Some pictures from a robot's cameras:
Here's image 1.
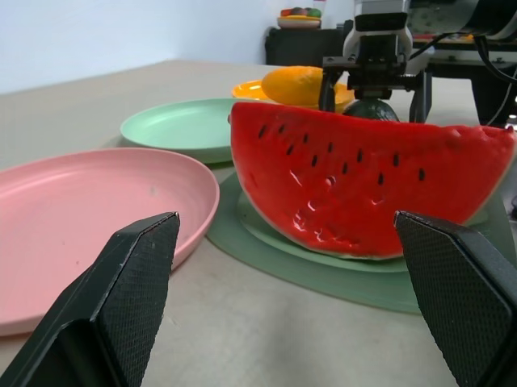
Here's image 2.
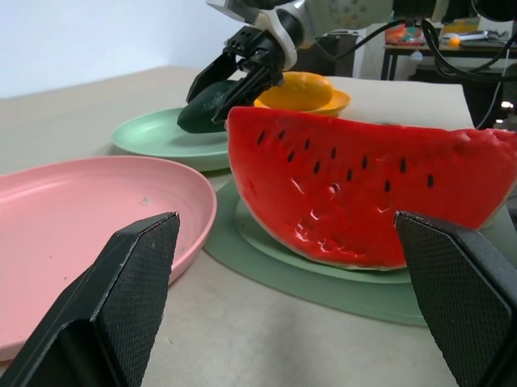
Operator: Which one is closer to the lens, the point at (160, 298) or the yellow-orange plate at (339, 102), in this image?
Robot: the point at (160, 298)
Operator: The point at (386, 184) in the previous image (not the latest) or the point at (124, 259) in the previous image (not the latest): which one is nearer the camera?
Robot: the point at (124, 259) in the previous image (not the latest)
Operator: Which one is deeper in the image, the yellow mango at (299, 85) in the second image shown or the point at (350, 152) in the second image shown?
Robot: the yellow mango at (299, 85) in the second image shown
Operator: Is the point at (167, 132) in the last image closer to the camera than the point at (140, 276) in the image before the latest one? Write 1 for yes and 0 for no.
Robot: 0
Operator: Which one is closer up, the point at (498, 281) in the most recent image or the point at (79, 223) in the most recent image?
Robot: the point at (498, 281) in the most recent image
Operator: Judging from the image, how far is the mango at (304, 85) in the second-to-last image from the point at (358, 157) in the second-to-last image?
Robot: approx. 28.1cm
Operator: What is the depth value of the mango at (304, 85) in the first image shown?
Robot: approx. 41.9cm
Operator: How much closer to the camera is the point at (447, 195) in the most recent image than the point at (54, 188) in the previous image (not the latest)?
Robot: 12.5cm
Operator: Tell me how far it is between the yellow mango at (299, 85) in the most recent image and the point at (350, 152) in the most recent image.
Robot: approx. 27.4cm
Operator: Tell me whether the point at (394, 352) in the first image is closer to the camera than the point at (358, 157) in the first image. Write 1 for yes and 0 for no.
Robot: 1
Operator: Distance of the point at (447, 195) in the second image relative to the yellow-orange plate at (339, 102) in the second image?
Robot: approx. 33.1cm
